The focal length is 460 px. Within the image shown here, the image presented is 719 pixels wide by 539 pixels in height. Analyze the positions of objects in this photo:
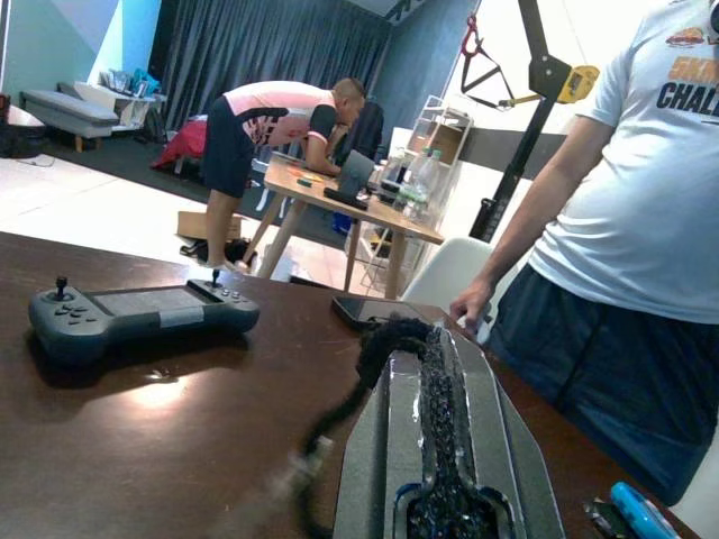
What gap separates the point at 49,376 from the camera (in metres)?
0.350

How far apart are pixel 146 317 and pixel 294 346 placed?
0.570ft

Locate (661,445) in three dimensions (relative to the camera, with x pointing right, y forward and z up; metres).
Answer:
(0.494, 0.761, -0.294)

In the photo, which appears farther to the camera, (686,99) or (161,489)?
(686,99)

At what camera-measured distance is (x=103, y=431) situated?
0.320 m

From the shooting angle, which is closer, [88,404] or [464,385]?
[464,385]

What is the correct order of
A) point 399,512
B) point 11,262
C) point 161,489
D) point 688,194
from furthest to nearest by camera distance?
1. point 688,194
2. point 11,262
3. point 161,489
4. point 399,512

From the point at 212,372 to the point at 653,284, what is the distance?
2.316 feet

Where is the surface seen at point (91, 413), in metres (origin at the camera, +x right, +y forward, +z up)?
(-0.200, 0.331, -0.105)

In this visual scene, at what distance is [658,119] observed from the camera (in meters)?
0.756

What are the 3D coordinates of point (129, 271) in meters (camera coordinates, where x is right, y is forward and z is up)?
(-0.290, 0.560, -0.002)

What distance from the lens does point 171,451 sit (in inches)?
12.84

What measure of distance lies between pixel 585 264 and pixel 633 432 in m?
0.296

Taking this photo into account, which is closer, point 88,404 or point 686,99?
point 88,404

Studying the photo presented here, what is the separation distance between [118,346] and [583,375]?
74.0cm

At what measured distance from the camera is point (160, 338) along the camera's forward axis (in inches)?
17.72

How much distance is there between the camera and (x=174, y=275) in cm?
59.9

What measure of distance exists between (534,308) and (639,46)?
497 millimetres

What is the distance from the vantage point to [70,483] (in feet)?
0.903

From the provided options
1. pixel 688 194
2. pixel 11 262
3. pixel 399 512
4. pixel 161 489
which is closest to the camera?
pixel 399 512

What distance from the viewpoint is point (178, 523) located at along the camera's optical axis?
0.276 meters

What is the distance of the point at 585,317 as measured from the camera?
2.679 ft

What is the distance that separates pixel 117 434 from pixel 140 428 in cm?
1.7
